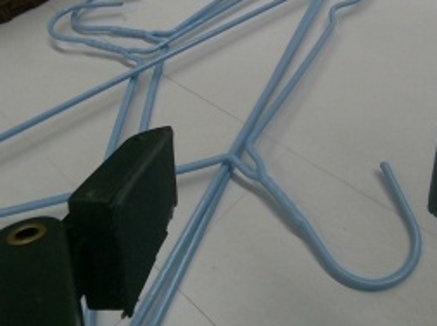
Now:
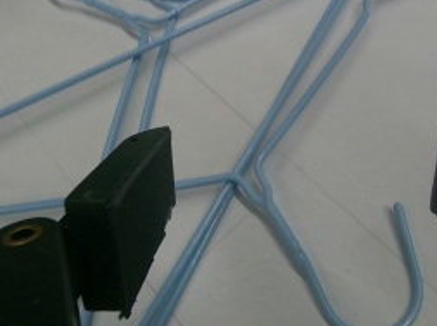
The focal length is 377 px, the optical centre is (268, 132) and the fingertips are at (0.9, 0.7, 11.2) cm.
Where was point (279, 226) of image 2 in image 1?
[276, 194]
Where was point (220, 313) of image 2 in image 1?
[225, 281]
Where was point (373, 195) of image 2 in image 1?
[361, 162]
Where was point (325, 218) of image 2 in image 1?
[318, 185]
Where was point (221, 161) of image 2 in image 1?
[216, 148]
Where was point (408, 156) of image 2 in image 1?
[388, 127]
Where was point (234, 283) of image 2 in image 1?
[236, 254]
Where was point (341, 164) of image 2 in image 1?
[327, 140]
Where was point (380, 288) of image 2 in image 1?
[379, 240]
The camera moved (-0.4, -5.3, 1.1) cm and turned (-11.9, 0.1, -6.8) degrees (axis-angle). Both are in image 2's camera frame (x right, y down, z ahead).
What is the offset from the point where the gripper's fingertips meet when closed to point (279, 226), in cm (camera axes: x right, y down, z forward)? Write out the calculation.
Same point in image 1: (276, 194)
Lens distortion: small
Without the rotation = (276, 194) rotated by (11.9, -0.1, 6.8) degrees = (273, 116)
Parallax in y = 116 - 226 = -110 px
Pixels from centre = 116 - 132 = -16 px
Depth = (focal length * move down - pixels from centre * move ahead) / parallax = (377 * (-5.3) - (-16) * 1.1) / (-110) = (-1998.1 - (-17.6)) / (-110) = -1980.5 / (-110) = 18.0 cm
Right of the camera = (x - centre x) * depth / focal length = (279 - 268) * 18.0 / 377 = 0.5 cm
Down from the camera = (y - centre y) * depth / focal length = (226 - 132) * 18.0 / 377 = 4.5 cm
Offset = (right, down, depth) - fingertips = (0.5, 4.5, 18.0) - (0.9, 0.7, 11.2) = (-0.4, 3.8, 6.8) cm
Between the fingers? no
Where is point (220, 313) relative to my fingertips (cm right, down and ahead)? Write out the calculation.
Same point in image 1: (225, 281)
Lens distortion: small
Without the rotation = (225, 281) rotated by (11.9, -0.1, 6.8) degrees = (215, 191)
Parallax in y = 191 - 313 = -122 px
Pixels from centre = 191 - 132 = 59 px
Depth = (focal length * move down - pixels from centre * move ahead) / parallax = (377 * (-5.3) - 59 * 1.1) / (-122) = (-1998.1 - 64.9) / (-122) = -2063 / (-122) = 16.9 cm
Right of the camera = (x - centre x) * depth / focal length = (220 - 268) * 16.9 / 377 = -2.2 cm
Down from the camera = (y - centre y) * depth / focal length = (313 - 132) * 16.9 / 377 = 8.1 cm
Offset = (right, down, depth) - fingertips = (-2.2, 8.1, 16.9) - (0.9, 0.7, 11.2) = (-3.1, 7.4, 5.7) cm
Between the fingers? no
